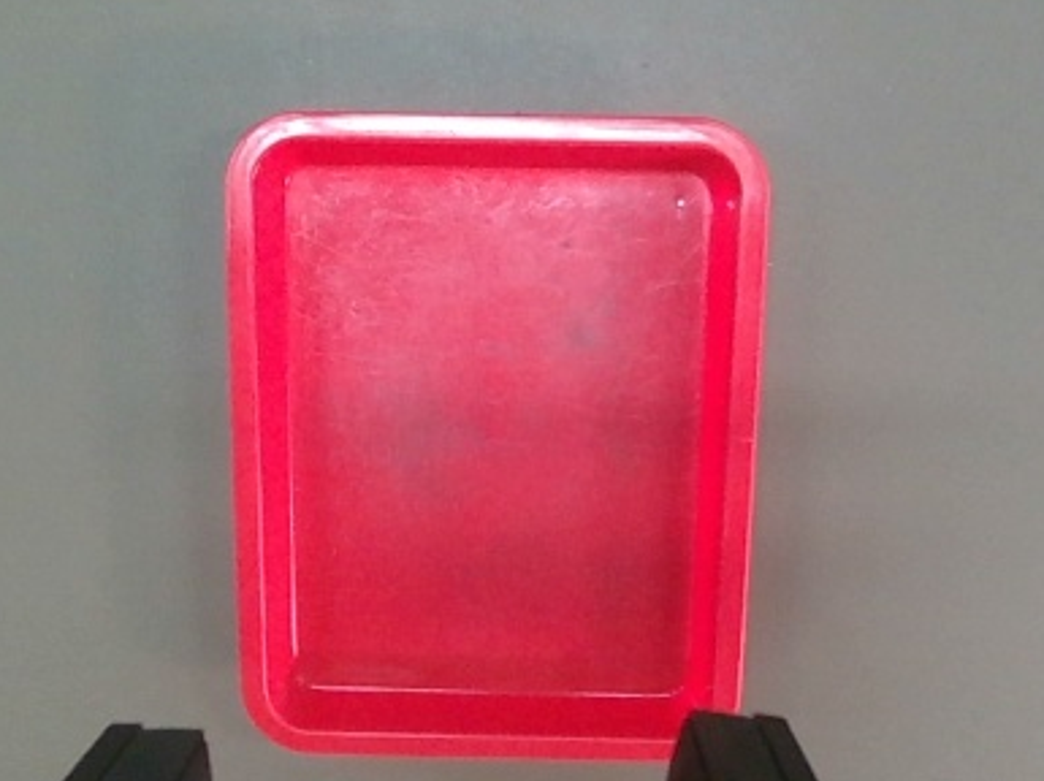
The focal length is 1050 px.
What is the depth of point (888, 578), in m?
0.569
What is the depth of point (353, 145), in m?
0.518
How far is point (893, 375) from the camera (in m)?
0.549
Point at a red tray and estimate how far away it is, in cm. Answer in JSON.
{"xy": [497, 315], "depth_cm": 54.9}
